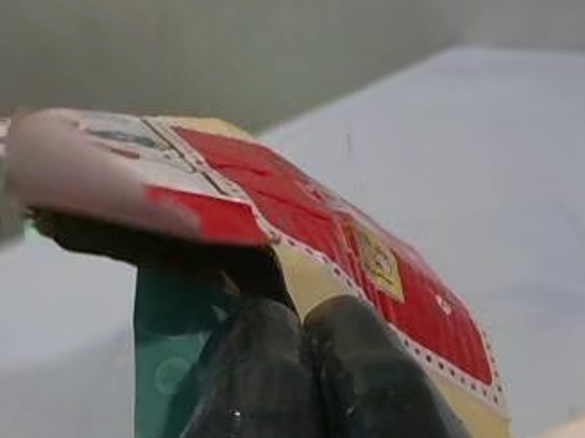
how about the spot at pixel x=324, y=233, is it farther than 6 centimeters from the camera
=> yes
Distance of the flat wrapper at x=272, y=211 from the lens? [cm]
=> The distance from the camera to the flat wrapper at x=272, y=211 is 12.7 centimeters.
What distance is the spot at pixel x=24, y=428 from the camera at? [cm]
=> From the viewpoint of this photo, the spot at pixel x=24, y=428 is 25.7 centimeters away.
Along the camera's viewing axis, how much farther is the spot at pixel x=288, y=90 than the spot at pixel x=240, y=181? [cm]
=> Behind the spot at pixel x=240, y=181, at a greater camera distance, sits the spot at pixel x=288, y=90, by 78.7 centimeters.
